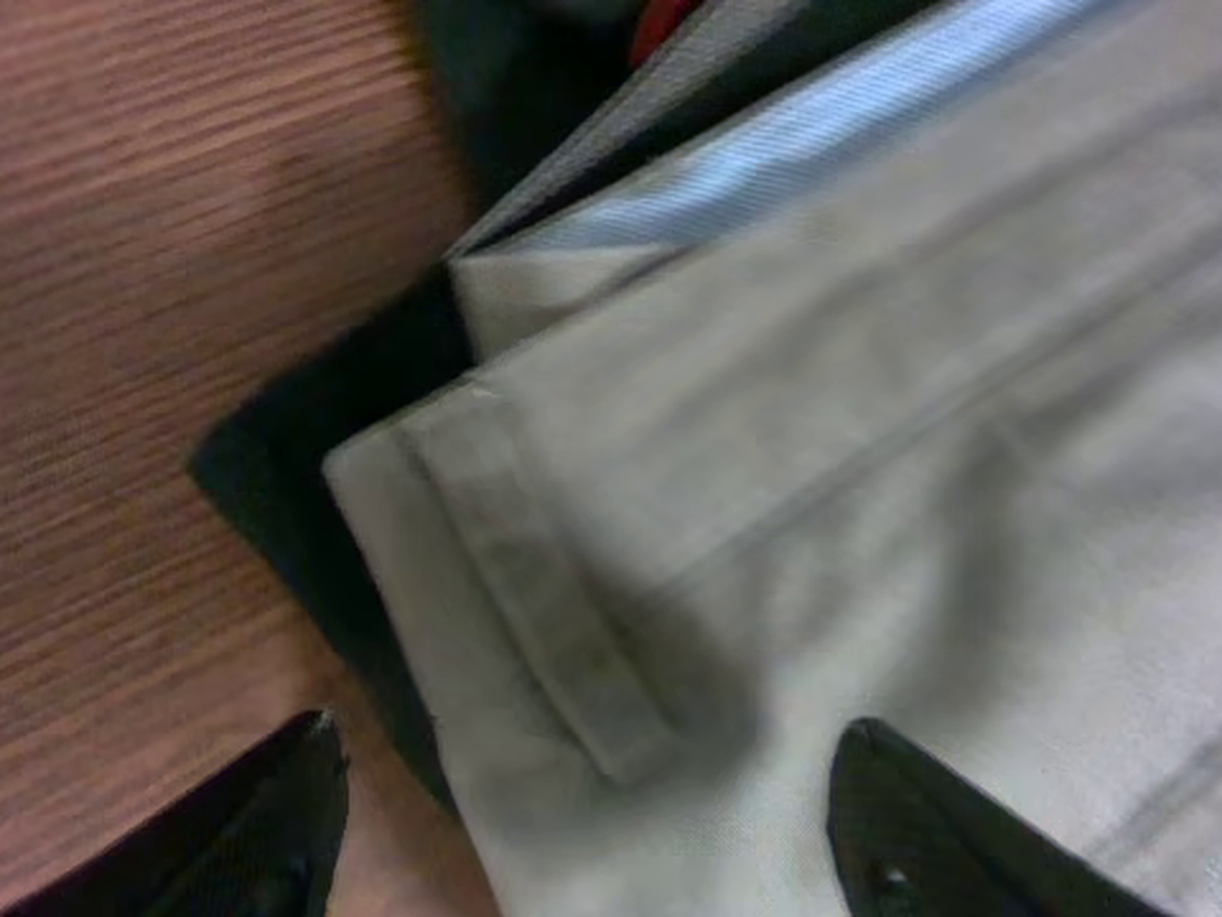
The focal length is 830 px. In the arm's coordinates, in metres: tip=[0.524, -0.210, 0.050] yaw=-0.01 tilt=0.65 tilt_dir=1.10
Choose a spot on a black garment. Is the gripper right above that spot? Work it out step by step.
Black garment: at (398, 357)
Spot straight below the gripper: (495, 700)
Error right in the image ≈ -0.019 m
Error up in the image ≈ 0.059 m
Image right, in the arm's axes = (cos(yaw), sin(yaw)) = (cos(-0.01), sin(-0.01)) = (1.000, -0.010)
Image up, in the arm's axes = (-sin(yaw), cos(yaw)) = (0.010, 1.000)
Move = error right × image right + error up × image up = -0.019 × (1.000, -0.010) + 0.059 × (0.010, 1.000) = (-0.018, 0.059) m
Goal = tip + move = (0.524, -0.210) + (-0.018, 0.059) = (0.506, -0.151) m
Length of the move = √((-0.018)² + 0.059²) = 0.062 m
Lined up (within 0.02 m)? 0.062 ≥ 0.02, so no
